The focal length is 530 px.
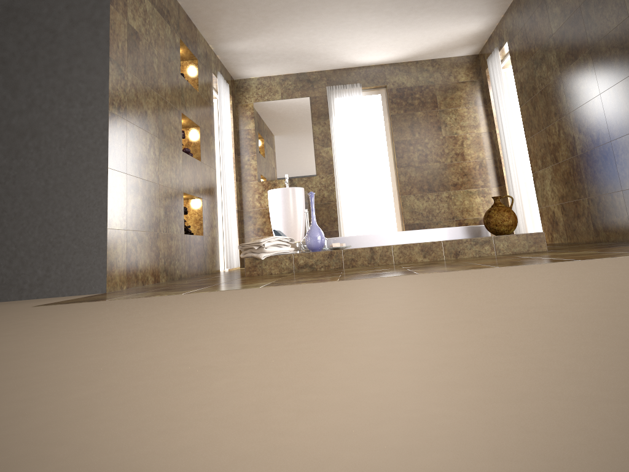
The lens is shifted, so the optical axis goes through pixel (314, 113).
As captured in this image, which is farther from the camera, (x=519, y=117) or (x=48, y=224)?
(x=519, y=117)

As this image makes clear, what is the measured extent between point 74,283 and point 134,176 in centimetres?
79

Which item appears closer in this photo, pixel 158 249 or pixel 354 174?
pixel 158 249

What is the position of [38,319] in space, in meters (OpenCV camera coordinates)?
(-0.84, 0.63, 1.62)

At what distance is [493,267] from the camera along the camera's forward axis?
221 centimetres

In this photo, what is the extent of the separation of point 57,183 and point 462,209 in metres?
4.94

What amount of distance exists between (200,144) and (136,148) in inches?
64.9

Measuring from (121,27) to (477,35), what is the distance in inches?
173

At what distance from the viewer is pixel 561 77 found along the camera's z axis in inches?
180

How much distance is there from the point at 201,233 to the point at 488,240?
2726mm

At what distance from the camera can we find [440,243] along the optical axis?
3.53 m

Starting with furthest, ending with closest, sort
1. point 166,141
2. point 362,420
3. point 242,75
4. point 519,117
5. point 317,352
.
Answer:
point 242,75 → point 519,117 → point 166,141 → point 317,352 → point 362,420

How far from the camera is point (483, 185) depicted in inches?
265

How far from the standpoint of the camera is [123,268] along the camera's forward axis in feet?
10.6

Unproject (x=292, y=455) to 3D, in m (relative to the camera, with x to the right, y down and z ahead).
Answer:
(-0.02, 0.23, 0.36)

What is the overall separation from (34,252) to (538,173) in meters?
4.51

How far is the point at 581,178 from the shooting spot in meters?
4.39

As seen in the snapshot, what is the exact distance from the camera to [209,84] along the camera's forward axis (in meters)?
5.90

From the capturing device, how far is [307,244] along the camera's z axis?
3.63 m

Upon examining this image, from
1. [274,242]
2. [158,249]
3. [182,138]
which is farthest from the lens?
[182,138]

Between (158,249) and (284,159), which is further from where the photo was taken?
(284,159)

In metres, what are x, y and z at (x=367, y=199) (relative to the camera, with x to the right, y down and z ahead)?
(0.67, 1.09, 6.75)

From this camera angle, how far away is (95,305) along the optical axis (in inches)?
79.9
